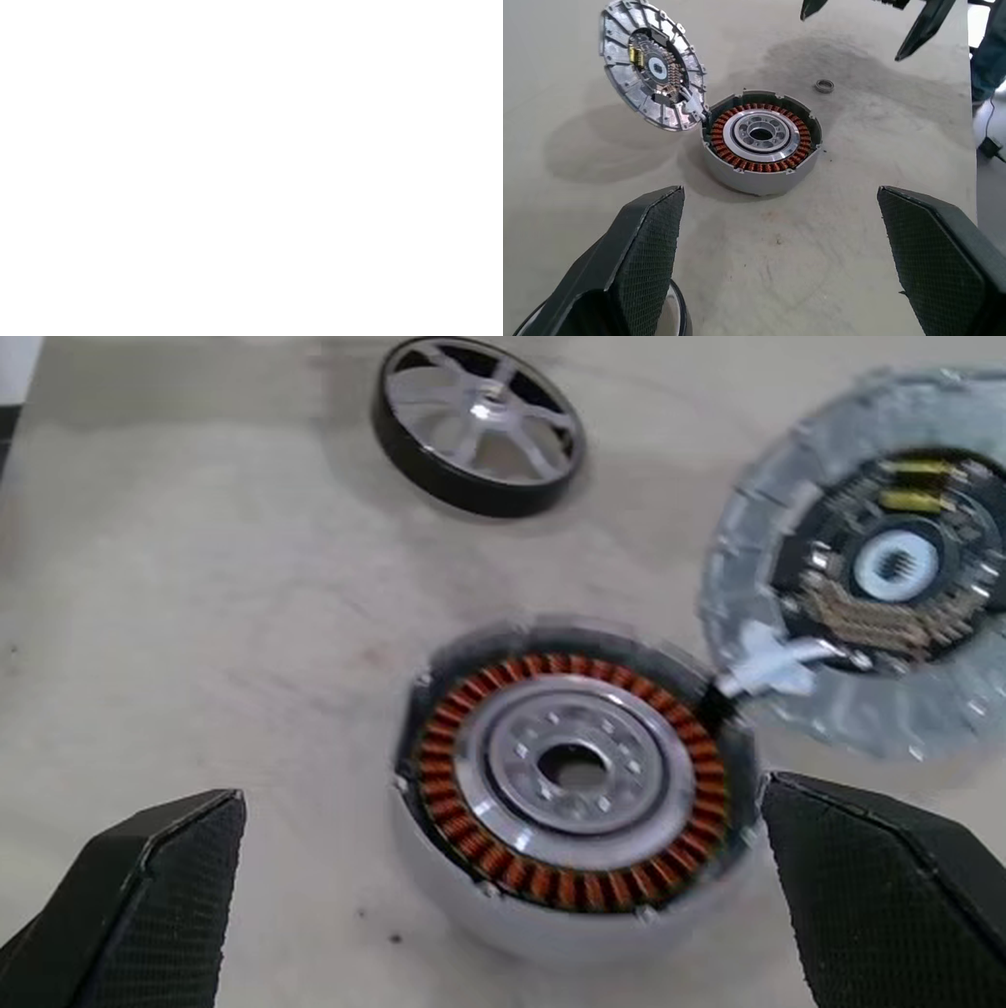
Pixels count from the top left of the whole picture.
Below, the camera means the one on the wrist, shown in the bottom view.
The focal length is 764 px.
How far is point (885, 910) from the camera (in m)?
0.075
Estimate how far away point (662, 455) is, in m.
0.315
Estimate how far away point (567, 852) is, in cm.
17.6
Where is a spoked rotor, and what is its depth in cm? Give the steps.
Pixel: (474, 425)
Opposite edges: (379, 369), (569, 483)
Size in pixels = sqrt((569 - 379)**2 + (483 - 369)**2) = 222 px
Actual size ~ 8.3 cm
Distance = focal length * actual size / size in pixels = 764 * 8.3 / 222 = 28.6 cm
